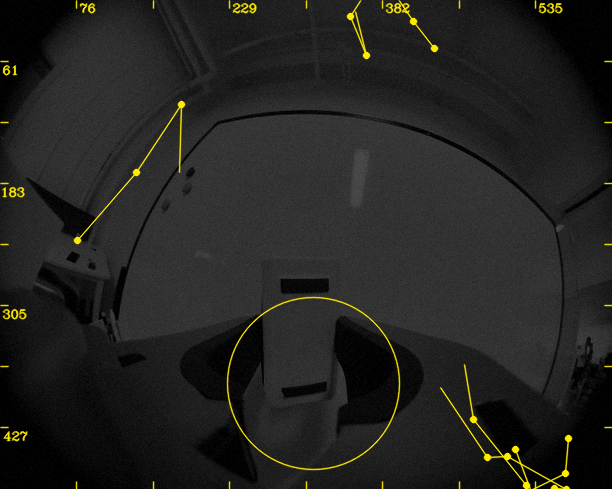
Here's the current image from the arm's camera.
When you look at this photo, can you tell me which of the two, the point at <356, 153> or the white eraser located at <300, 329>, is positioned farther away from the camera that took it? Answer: the point at <356, 153>
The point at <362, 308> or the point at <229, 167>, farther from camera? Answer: the point at <229, 167>
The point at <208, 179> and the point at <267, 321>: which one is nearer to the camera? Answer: the point at <267, 321>
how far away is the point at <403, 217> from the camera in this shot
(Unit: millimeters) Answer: 169mm
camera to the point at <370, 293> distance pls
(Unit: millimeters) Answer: 149mm
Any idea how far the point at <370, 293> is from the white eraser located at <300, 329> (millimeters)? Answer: 102mm
